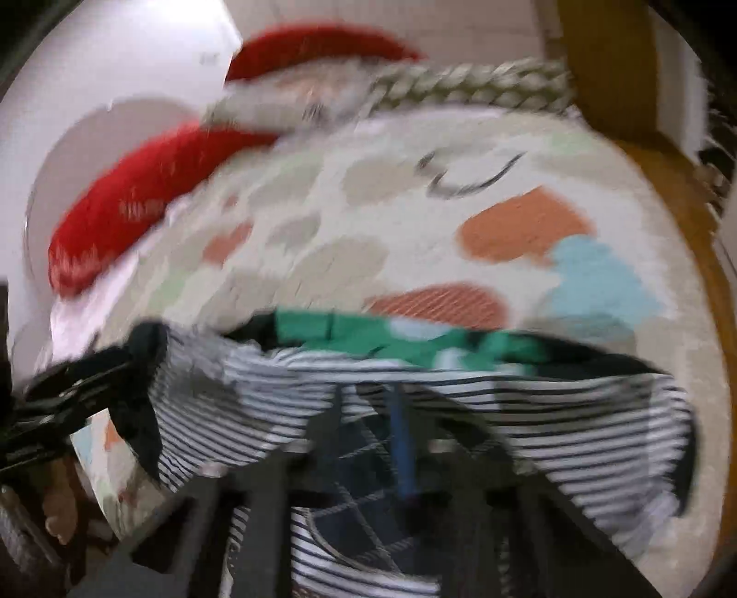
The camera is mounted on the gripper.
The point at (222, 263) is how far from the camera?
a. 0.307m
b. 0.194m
a. 0.307m
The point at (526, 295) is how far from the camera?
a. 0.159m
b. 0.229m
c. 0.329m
a. 0.159m
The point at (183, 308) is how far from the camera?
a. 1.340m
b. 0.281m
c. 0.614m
b. 0.281m
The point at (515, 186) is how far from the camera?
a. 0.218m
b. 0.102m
a. 0.218m
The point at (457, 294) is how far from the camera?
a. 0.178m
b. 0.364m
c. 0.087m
a. 0.178m
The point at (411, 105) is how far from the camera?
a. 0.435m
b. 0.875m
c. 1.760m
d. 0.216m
a. 0.435m
